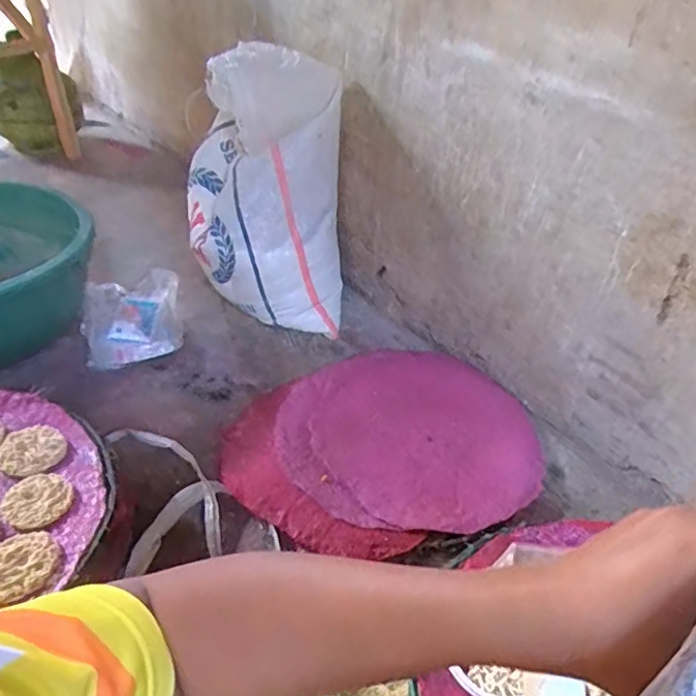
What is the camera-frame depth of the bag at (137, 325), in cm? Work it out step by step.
Edge pixels: (80, 325), (182, 325)
True size across the view ≈ 18.8 cm
Size in the image = 182 − 80 = 102 px
Focal length ≈ 590 px
Depth = focal length × true size / size in the image = 590 × 18.8 / 102 = 108.7 cm
